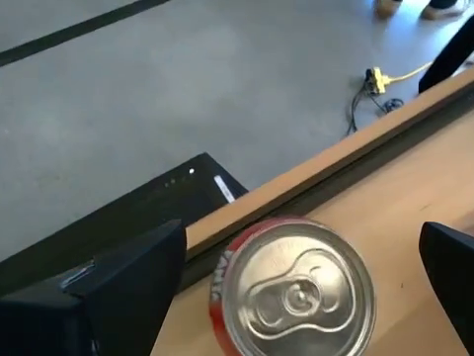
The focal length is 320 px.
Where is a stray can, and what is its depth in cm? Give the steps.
Location: (292, 292)
Edges: (211, 286), (372, 286)
Size in pixels = 372 − 211 = 161 px
Real size ≈ 6.0 cm
Distance from the camera = focal length × real size / size in pixels = 320 × 6.0 / 161 = 11.9 cm
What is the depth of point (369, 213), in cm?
25.7
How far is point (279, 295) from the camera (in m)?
0.115
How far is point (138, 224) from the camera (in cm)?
60.3
